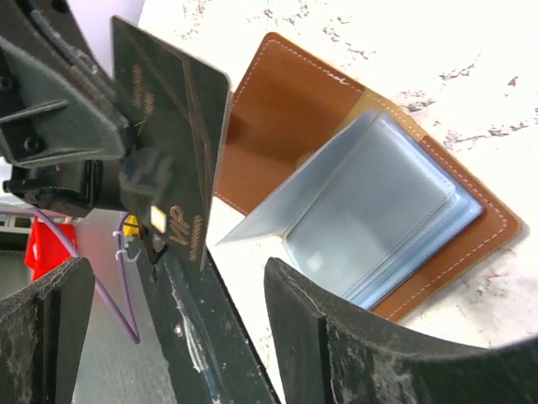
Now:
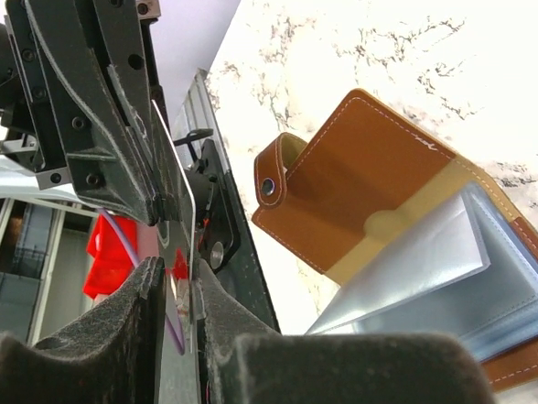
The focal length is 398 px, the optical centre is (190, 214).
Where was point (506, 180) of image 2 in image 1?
[411, 106]
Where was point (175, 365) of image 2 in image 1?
[133, 358]
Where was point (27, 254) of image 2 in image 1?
out of view
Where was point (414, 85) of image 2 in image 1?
[320, 36]
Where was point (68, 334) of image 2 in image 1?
on the gripper
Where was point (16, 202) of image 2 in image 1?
out of view
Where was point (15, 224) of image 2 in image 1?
out of view
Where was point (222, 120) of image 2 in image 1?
hidden
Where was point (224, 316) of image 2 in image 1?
on the gripper
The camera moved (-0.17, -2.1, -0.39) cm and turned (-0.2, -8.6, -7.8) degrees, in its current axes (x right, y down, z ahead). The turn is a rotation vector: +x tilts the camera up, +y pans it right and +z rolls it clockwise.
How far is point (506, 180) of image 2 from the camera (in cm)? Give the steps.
Match in image 1: (411, 106)
Lens distortion: small
Corrected for the turn = (411, 106) rotated by (0.2, 8.6, 7.8) degrees = (512, 132)
Shift in y = 132 - 180 = -48 px
Pixels from centre = 132 - 214 = -82 px
Depth = (focal length * move down - pixels from centre * move ahead) / shift = (398 * (-2.1) - (-82) * (-0.39)) / (-48) = (-835.8 - 31.98) / (-48) = -867.78 / (-48) = 18.1 cm
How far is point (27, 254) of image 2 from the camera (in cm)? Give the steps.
Match in image 1: out of view, so can't triangulate
Depth by eye ~ 237.3 cm
